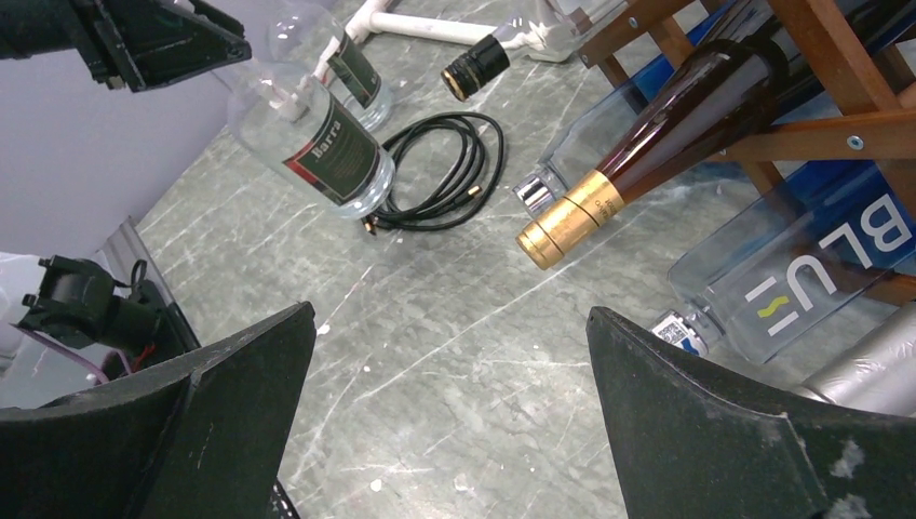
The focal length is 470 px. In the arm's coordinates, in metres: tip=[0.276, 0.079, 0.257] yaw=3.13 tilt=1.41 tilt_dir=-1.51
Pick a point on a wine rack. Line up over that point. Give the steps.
Wine rack: at (870, 83)
Spot straight below the gripper: (598, 437)
Gap right in the picture ≈ 0.166 m
Gap up in the picture ≈ 0.108 m
Picture right, in the arm's axes = (cos(yaw), sin(yaw)) = (cos(3.13), sin(3.13)) = (-1.000, 0.012)
Picture up, in the arm's axes = (-sin(yaw), cos(yaw)) = (-0.012, -1.000)
Move = gap right × picture right + gap up × picture up = 0.166 × (-1.000, 0.012) + 0.108 × (-0.012, -1.000) = (-0.167, -0.106) m
New position = tip + move = (0.276, 0.079) + (-0.167, -0.106) = (0.109, -0.027) m
Distance to move = √((-0.167)² + (-0.106)²) = 0.198 m
Lined up before moving (within 0.02 m)? 0.198 ≥ 0.02, so no
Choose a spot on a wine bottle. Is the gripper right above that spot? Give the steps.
Wine bottle: at (742, 80)
Spot straight below the gripper: (598, 437)
Gap right in the picture ≈ 0.127 m
Gap up in the picture ≈ 0.147 m
Picture right, in the arm's axes = (cos(yaw), sin(yaw)) = (cos(3.13), sin(3.13)) = (-1.000, 0.012)
Picture up, in the arm's axes = (-sin(yaw), cos(yaw)) = (-0.012, -1.000)
Move = gap right × picture right + gap up × picture up = 0.127 × (-1.000, 0.012) + 0.147 × (-0.012, -1.000) = (-0.129, -0.145) m
New position = tip + move = (0.276, 0.079) + (-0.129, -0.145) = (0.147, -0.066) m
Distance to move = √((-0.129)² + (-0.145)²) = 0.194 m
Lined up (within 0.02 m)? 0.194 ≥ 0.02, so no
